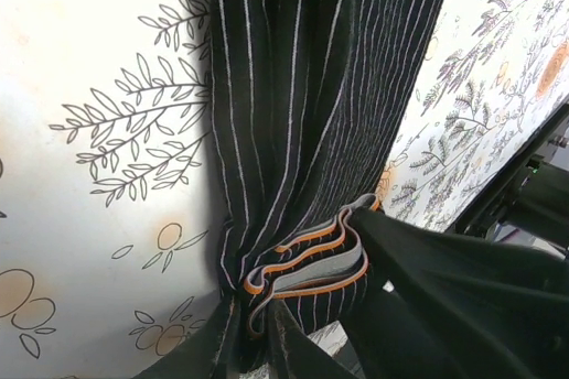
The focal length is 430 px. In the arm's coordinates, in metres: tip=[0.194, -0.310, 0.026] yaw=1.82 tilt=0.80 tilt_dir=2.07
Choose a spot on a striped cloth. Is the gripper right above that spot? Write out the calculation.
Striped cloth: pixel (315, 63)
Spot straight below the gripper: (253, 306)
Gap right in the picture ≈ 0.026 m
Gap up in the picture ≈ 0.074 m
Picture right, in the arm's axes = (cos(yaw), sin(yaw)) = (cos(1.82), sin(1.82)) = (-0.247, 0.969)
Picture up, in the arm's axes = (-sin(yaw), cos(yaw)) = (-0.969, -0.247)
Move = gap right × picture right + gap up × picture up = 0.026 × (-0.247, 0.969) + 0.074 × (-0.969, -0.247) = (-0.078, 0.007) m
Target = tip + move = (0.194, -0.310) + (-0.078, 0.007) = (0.116, -0.303) m
Length of the move = √((-0.078)² + 0.007²) = 0.078 m
Lined up (within 0.02 m)? 0.078 ≥ 0.02, so no
